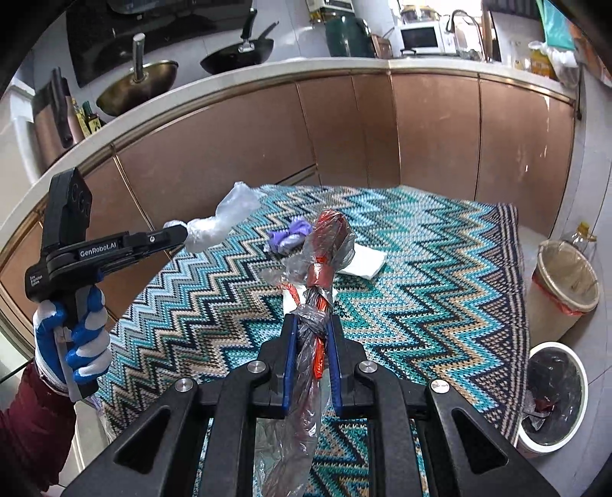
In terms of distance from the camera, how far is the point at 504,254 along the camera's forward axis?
247mm

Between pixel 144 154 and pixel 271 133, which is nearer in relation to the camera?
pixel 144 154

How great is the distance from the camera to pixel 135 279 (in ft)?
1.632

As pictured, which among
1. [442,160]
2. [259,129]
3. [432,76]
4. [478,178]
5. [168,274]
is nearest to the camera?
[168,274]

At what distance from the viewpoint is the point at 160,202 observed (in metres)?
0.487

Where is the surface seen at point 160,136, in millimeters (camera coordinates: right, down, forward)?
(-357, -294, 416)

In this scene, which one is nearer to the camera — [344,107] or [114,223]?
[114,223]

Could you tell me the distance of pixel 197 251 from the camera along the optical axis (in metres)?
0.224

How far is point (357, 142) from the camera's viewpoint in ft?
2.861

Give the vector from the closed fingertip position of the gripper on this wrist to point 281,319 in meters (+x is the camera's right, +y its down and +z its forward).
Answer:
(-0.037, 0.032, 0.137)

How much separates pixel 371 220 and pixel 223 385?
34.5 cm

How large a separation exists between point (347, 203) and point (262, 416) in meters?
0.398

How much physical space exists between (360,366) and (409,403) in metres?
0.022

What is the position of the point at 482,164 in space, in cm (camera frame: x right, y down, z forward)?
(76.8, -43.1, 79.3)

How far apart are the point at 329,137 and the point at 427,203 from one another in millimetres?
549

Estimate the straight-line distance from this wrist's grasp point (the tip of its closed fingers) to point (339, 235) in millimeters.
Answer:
52

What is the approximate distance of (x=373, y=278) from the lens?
0.929ft

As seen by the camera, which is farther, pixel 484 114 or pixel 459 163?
pixel 459 163

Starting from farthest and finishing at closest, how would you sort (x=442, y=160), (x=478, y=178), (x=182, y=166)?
1. (x=442, y=160)
2. (x=478, y=178)
3. (x=182, y=166)

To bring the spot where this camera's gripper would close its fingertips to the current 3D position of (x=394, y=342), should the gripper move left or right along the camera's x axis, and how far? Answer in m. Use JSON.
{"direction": "right", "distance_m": 0.081}

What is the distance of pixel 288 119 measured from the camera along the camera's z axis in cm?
63.4

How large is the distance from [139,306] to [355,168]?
90.6 centimetres

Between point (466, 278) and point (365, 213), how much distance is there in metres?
0.200

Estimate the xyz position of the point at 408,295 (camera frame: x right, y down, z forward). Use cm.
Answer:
(11.1, 4.0, 25.2)

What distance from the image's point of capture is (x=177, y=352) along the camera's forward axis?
25.3cm

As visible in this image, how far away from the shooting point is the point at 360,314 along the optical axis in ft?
0.818

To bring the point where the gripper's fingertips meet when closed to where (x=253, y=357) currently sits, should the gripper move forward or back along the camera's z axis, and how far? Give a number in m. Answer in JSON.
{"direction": "forward", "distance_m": 0.105}
